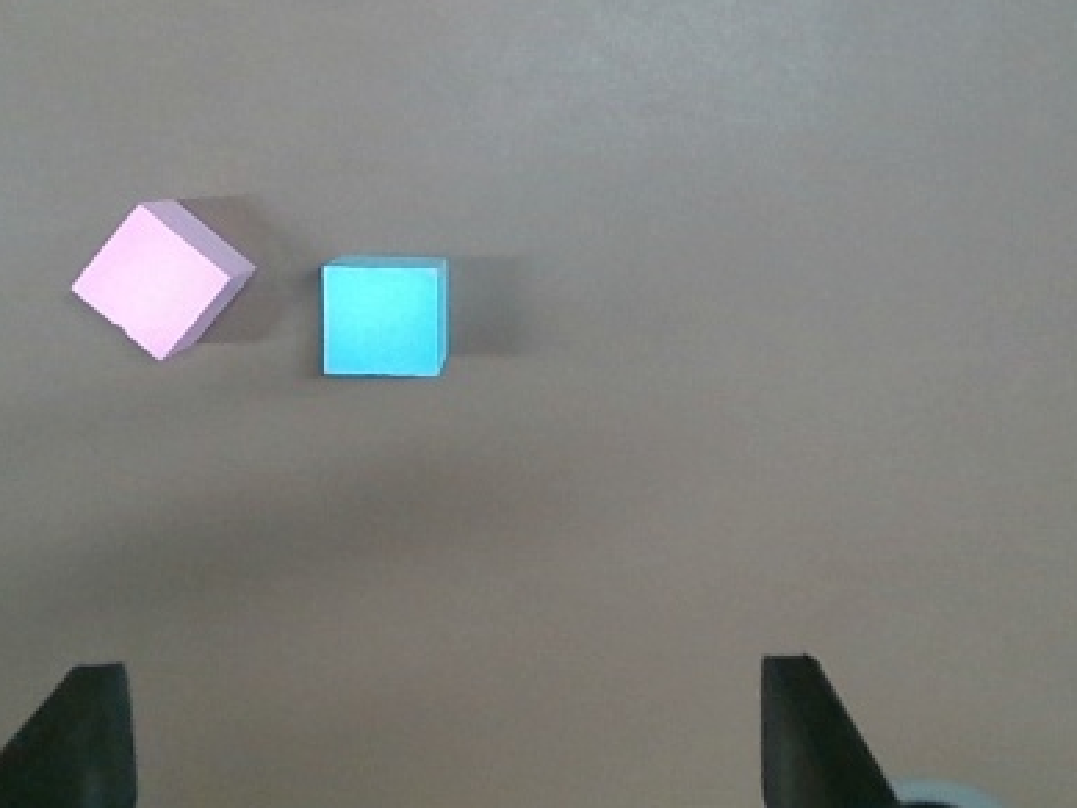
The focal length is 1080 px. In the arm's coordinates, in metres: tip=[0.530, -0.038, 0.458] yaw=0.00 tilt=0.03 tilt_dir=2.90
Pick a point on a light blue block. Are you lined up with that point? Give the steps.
Light blue block: pixel (383, 316)
Spot straight below the gripper: (517, 299)
Gap right in the picture ≈ -0.069 m
Gap up in the picture ≈ -0.002 m
Picture right, in the arm's axes = (cos(yaw), sin(yaw)) = (cos(0.00), sin(0.00)) = (1.000, 0.000)
Picture up, in the arm's axes = (-sin(yaw), cos(yaw)) = (0.000, 1.000)
Move = gap right × picture right + gap up × picture up = -0.069 × (1.000, 0.000) + (-0.002) × (0.000, 1.000) = (-0.069, -0.002) m
New position = tip + move = (0.530, -0.038) + (-0.069, -0.002) = (0.461, -0.040) m
Distance to move = √((-0.069)² + (-0.002)²) = 0.069 m
Lined up (within 0.02 m)? 0.069 ≥ 0.02, so no
